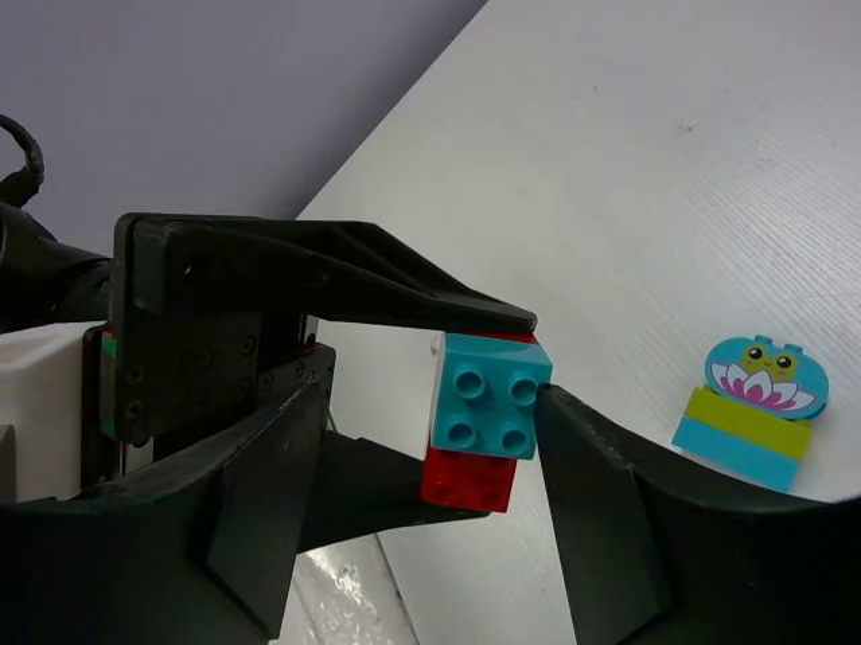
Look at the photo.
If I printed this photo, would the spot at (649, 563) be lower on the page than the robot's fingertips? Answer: Yes.
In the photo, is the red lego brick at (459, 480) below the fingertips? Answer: Yes.
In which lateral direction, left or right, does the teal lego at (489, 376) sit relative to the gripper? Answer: Going by the photo, right.
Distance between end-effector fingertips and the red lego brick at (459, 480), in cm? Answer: Around 4.9 centimetres, I'd say.
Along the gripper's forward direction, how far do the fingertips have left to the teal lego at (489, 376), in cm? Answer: The teal lego at (489, 376) is 0.5 centimetres ahead.
